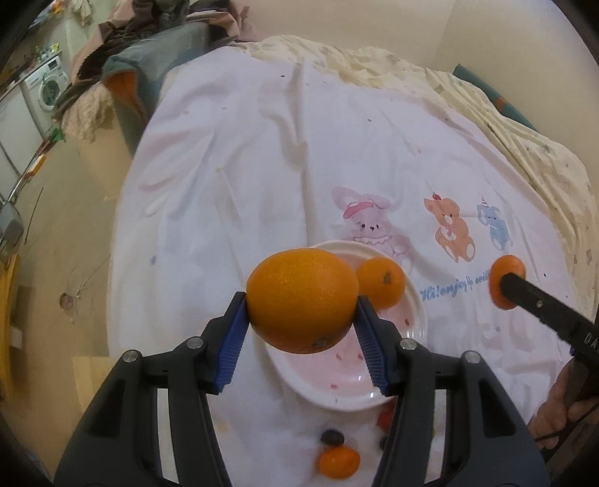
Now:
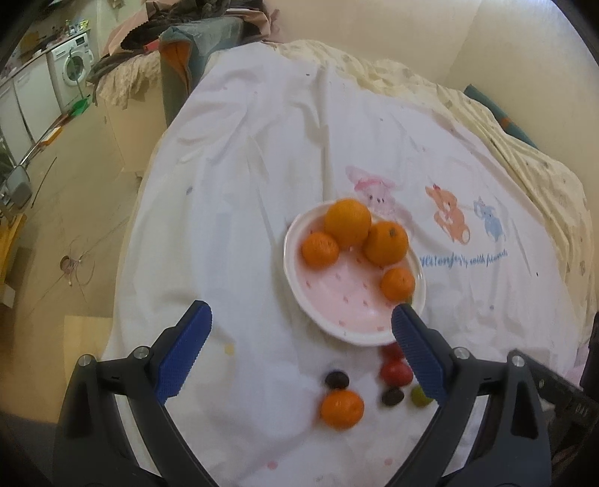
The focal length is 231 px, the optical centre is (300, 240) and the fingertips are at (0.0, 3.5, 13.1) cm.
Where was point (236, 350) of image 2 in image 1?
[229, 427]
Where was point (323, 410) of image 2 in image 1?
[320, 466]
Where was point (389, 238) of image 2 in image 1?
[384, 286]
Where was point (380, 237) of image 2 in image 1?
[374, 284]
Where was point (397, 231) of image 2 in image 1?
[393, 274]
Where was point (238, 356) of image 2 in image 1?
[232, 431]
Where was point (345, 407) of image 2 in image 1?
[341, 463]
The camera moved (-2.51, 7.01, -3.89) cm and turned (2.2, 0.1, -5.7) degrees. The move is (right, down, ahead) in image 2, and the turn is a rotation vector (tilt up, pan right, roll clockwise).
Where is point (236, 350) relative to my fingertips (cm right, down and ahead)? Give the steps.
In image 1: (229, 427)
Lens distortion: too large to triangulate
Depth: about 18.4 cm
Right of the camera: about -5.8 cm
Down from the camera: about 9.8 cm
From the fingertips = (right, down, depth) - fingertips = (-5.8, 9.8, 18.4) - (0.0, 3.5, 13.1) = (-5.8, 6.3, 5.3) cm
Between the fingers? no
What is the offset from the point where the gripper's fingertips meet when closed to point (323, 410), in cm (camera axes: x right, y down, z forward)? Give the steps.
In image 1: (320, 466)
Lens distortion: too large to triangulate
Depth: about 17.4 cm
Right of the camera: about 2.1 cm
Down from the camera: about 16.0 cm
From the fingertips = (right, down, depth) - fingertips = (2.1, 16.0, 17.4) - (0.0, 3.5, 13.1) = (2.1, 12.5, 4.3) cm
Between the fingers? no
